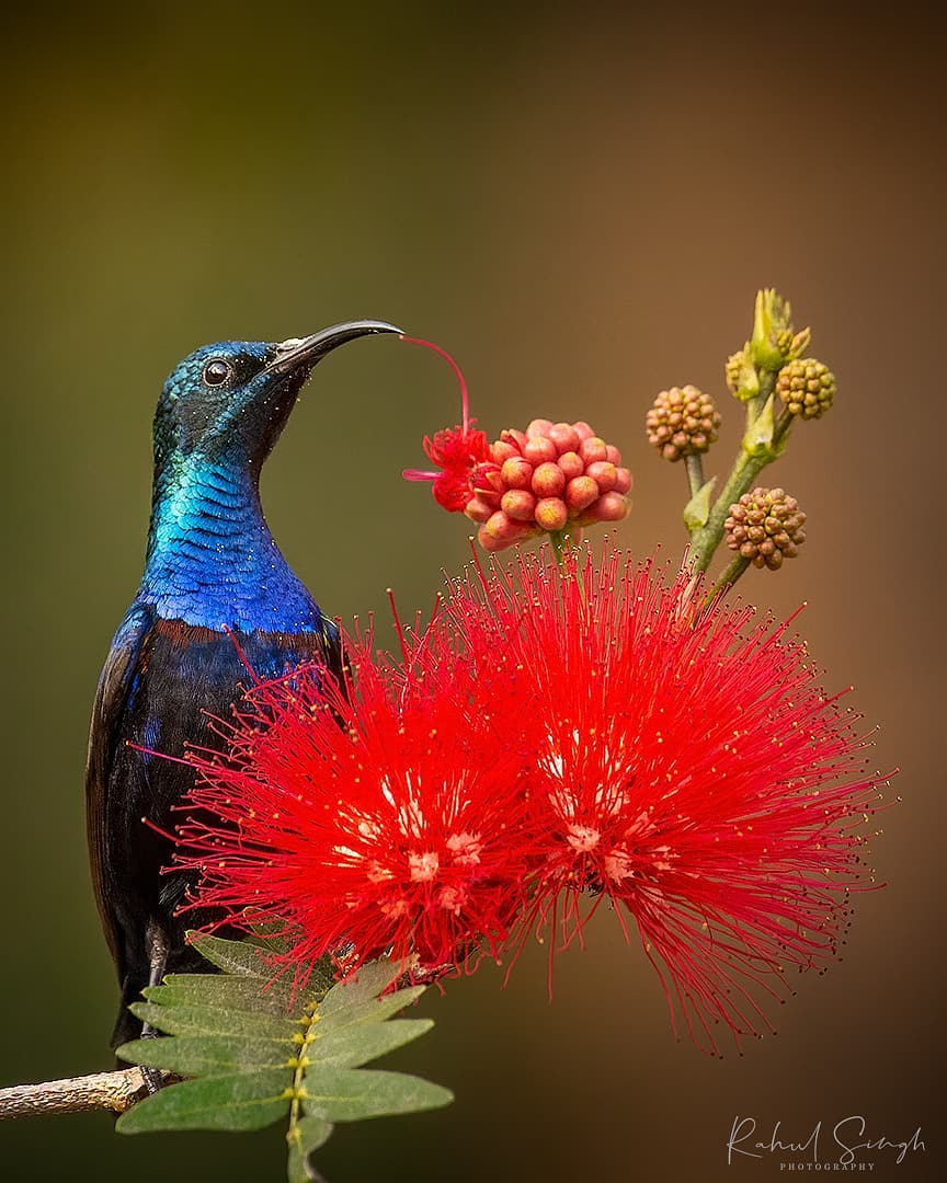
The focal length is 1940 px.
**The red powder puff flower at (x=676, y=774) is how far from the camera in millimetres?**
roughly 244 millimeters

**What distance is pixel (x=494, y=620) from the camera at in millimetres?**
roughly 255 millimeters

**Which one is deeper in the image, pixel (x=697, y=426) or pixel (x=516, y=766)?**
pixel (x=697, y=426)

**At what distance from the camera does pixel (x=299, y=773) appear in millimetres?**
roughly 253 millimeters

**If you stretched a string from pixel (x=299, y=773) straight to the red powder puff flower at (x=676, y=774), how long would it be in millimetres?**
roughly 49 millimeters

